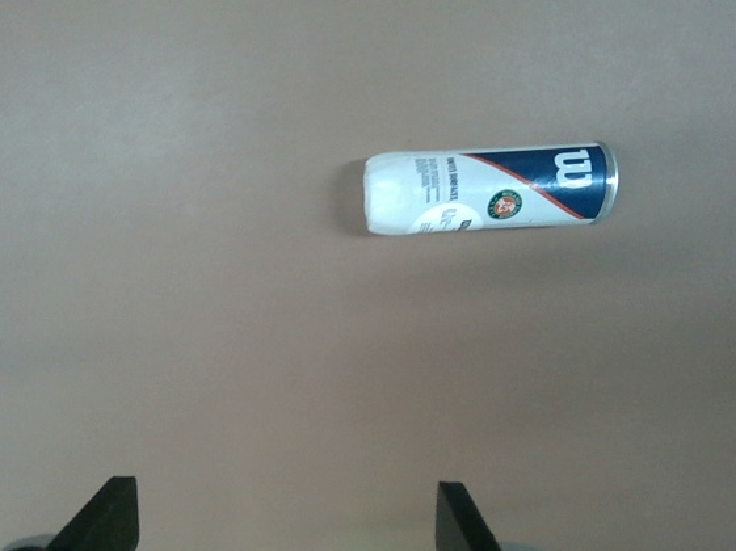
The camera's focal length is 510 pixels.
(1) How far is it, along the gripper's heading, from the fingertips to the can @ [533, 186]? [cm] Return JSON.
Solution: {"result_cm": 28.9}
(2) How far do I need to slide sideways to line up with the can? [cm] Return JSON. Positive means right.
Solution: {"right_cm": 19.5}
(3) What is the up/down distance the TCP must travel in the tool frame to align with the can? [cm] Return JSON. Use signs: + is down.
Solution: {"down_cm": -15.1}
